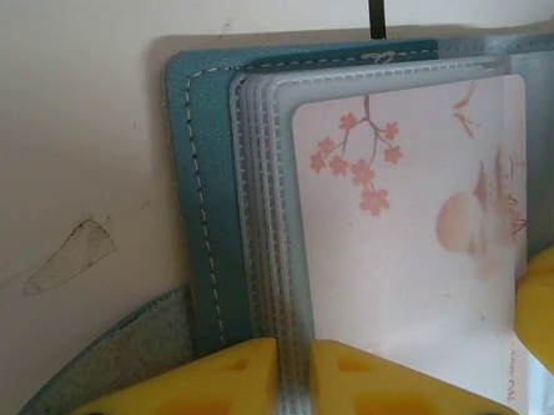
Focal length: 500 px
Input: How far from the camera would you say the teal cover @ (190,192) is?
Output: 84 mm
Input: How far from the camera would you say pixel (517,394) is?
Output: 120 mm
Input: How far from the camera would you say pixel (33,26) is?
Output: 74 mm
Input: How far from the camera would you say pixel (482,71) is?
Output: 99 mm
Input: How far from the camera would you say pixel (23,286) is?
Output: 80 mm
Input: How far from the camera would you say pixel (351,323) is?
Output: 97 mm
